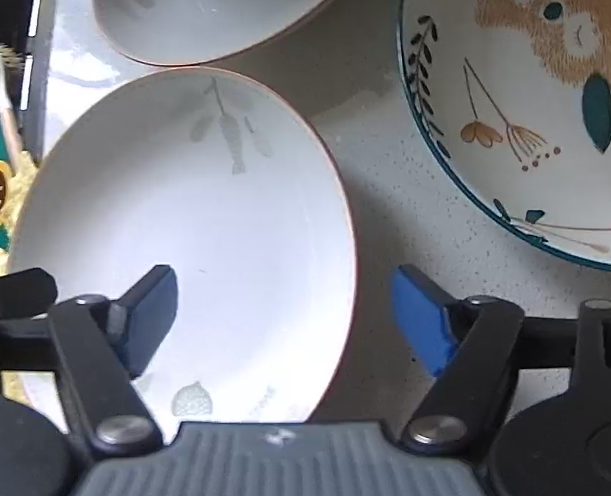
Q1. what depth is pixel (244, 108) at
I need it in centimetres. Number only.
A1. 21.4

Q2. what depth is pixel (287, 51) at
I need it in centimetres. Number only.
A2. 24.5

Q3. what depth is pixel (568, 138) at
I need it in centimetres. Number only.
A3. 18.0

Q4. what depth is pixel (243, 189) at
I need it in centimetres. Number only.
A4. 23.3

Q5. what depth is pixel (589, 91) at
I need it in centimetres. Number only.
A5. 17.9

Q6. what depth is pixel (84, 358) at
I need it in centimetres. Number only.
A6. 7.3

